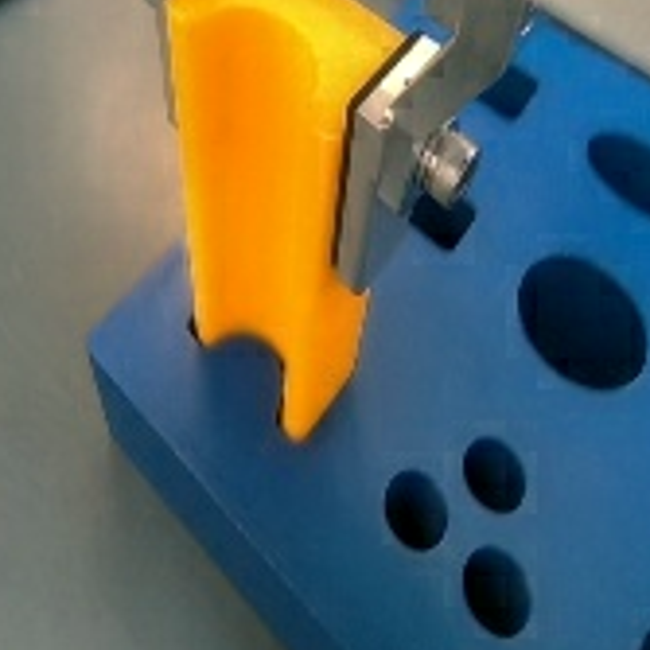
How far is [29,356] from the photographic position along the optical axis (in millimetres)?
246

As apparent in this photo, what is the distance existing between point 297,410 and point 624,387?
10.9cm

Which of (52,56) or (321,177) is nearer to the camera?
(321,177)

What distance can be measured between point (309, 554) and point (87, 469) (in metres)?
0.103

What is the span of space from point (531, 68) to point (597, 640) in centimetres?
18.4

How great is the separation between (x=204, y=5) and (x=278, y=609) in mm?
135

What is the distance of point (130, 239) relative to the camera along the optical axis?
0.278 meters

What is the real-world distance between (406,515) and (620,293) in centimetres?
10.1

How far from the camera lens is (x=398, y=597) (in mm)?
172

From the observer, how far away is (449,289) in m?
0.221

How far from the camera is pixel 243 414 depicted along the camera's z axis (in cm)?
19.1

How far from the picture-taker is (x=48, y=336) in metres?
0.251

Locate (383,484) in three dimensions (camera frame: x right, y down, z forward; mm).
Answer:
(17, 36, 186)

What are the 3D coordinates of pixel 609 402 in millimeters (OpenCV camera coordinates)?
(90, 18, 207)

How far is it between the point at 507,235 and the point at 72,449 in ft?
0.584

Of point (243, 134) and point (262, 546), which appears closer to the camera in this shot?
point (243, 134)

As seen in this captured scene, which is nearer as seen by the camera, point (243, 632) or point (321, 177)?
point (321, 177)

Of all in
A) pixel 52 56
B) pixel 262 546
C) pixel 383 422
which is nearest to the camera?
pixel 262 546

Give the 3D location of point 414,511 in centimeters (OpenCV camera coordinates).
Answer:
(2.8, 4.4, 20.0)

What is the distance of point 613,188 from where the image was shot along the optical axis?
280 millimetres

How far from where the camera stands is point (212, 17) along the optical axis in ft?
0.411

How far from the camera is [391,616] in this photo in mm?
170

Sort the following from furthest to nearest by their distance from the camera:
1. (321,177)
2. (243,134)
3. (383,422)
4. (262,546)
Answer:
1. (383,422)
2. (262,546)
3. (243,134)
4. (321,177)
